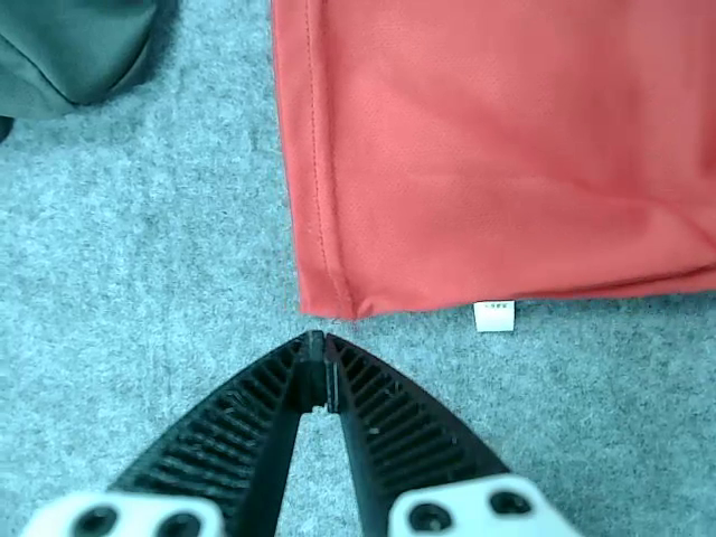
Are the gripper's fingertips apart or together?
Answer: Together
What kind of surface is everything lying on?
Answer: It is a speckled, blue-grey surface that looks like felt or carpet.
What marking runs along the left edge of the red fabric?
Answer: A line of stitching
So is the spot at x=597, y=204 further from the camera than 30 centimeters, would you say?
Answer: No.
